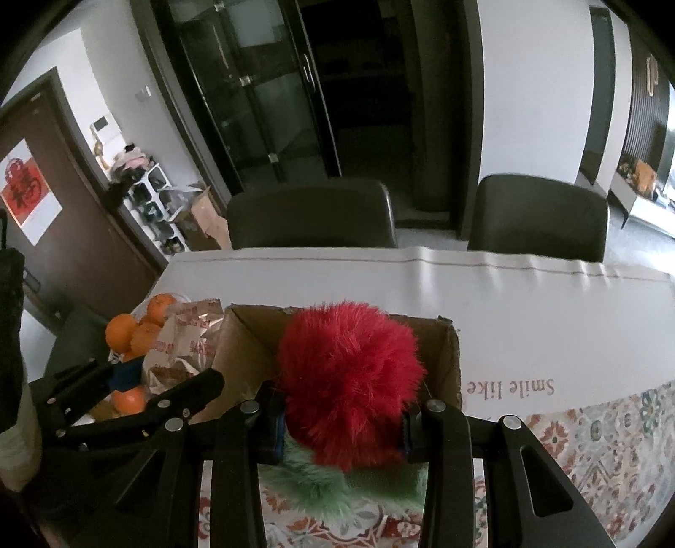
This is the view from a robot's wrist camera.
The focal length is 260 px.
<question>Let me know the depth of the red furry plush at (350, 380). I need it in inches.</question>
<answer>The distance from the camera to the red furry plush at (350, 380) is 2.9 inches.</answer>
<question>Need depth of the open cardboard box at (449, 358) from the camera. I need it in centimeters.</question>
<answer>The z-distance from the camera to the open cardboard box at (449, 358) is 20.4 centimeters.</answer>
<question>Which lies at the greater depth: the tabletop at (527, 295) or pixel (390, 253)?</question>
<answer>Of the tabletop at (527, 295) and pixel (390, 253), the more distant from the viewpoint is pixel (390, 253).</answer>
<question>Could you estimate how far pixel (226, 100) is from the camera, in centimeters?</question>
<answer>The estimated depth of pixel (226, 100) from the camera is 102.7 centimeters.</answer>
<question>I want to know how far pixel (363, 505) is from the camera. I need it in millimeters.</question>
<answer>The distance between the lens and pixel (363, 505) is 237 millimeters.</answer>
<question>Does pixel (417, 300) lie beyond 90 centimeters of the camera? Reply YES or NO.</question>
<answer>NO.</answer>
